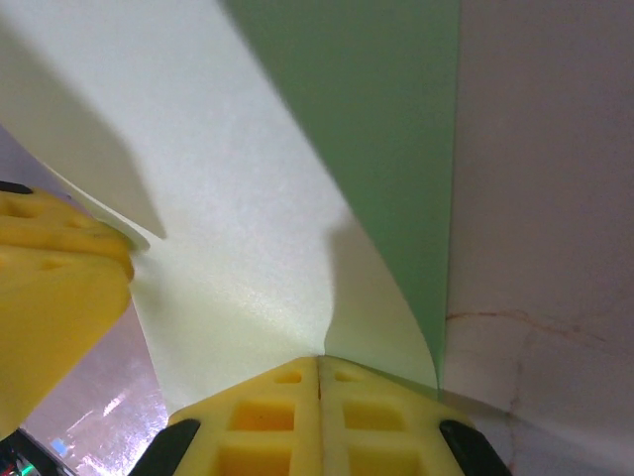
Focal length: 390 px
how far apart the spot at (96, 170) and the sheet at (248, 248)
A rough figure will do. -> Approximately 0.06 m
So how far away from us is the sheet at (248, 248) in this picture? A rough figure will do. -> Approximately 0.09 m
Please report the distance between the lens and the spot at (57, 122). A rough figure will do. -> Approximately 0.11 m
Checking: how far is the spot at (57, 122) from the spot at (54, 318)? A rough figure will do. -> Approximately 0.06 m
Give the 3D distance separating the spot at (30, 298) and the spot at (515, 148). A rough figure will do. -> Approximately 0.09 m
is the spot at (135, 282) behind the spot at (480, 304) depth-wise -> Yes
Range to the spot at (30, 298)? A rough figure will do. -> Approximately 0.08 m
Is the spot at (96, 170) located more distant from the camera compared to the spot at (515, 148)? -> Yes
